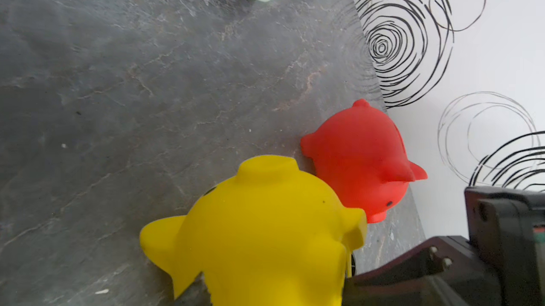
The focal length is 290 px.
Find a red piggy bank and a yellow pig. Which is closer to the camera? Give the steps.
Red piggy bank: at (356, 158), depth ≈ 28.3 cm
Yellow pig: at (262, 255), depth ≈ 12.2 cm
Compare the depths: 12.2 < 28.3
Closer to the camera: yellow pig
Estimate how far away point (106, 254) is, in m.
0.149
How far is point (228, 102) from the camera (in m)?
0.252
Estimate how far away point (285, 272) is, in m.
0.120
